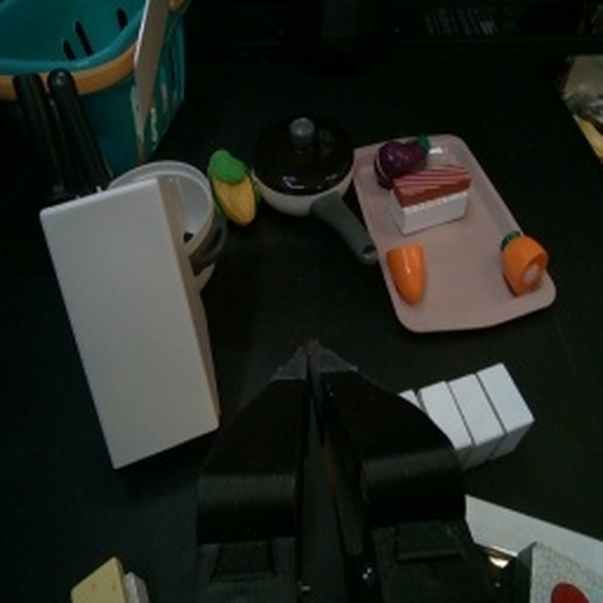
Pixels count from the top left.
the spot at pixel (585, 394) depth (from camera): 28.4 cm.
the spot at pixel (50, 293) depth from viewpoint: 36.6 cm.
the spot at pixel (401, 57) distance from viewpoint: 58.5 cm.
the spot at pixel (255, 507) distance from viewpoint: 7.0 cm.
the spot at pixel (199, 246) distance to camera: 31.3 cm.
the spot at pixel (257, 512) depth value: 7.0 cm.
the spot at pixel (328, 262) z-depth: 36.8 cm.
